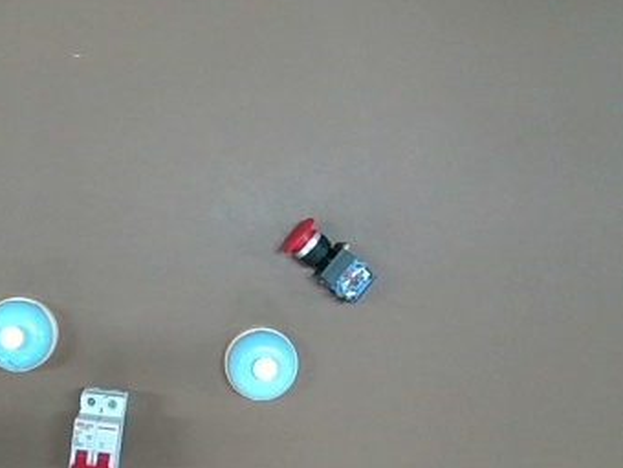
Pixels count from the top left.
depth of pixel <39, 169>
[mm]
around 600 mm
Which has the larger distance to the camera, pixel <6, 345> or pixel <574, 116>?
pixel <574, 116>
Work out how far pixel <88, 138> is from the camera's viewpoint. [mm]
around 608 mm
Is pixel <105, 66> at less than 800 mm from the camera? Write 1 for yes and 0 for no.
1
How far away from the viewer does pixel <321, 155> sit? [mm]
around 643 mm
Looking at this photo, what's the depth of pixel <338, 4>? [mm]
around 651 mm
